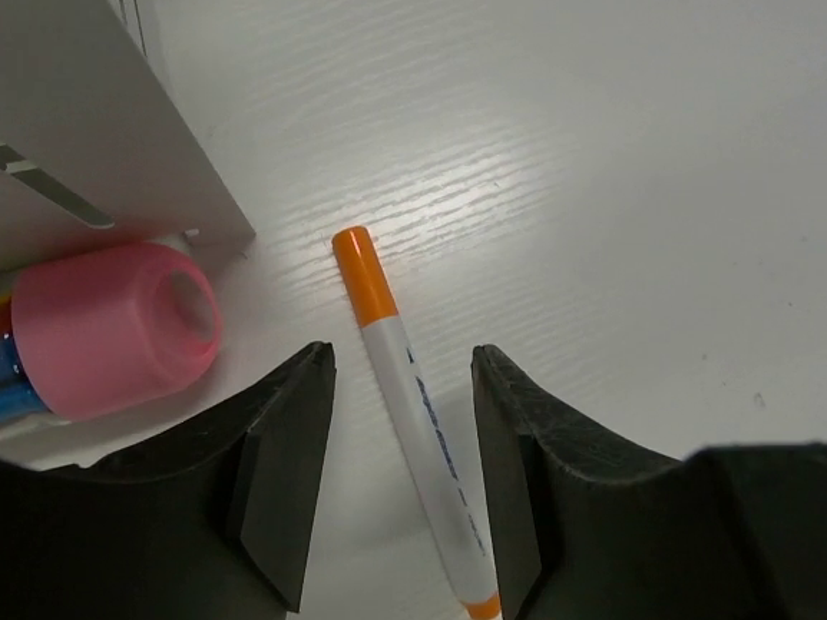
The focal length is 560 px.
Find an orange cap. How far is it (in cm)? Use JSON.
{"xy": [359, 264], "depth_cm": 17.5}
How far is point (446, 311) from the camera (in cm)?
18.2
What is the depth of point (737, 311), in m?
0.193
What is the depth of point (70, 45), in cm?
7.8
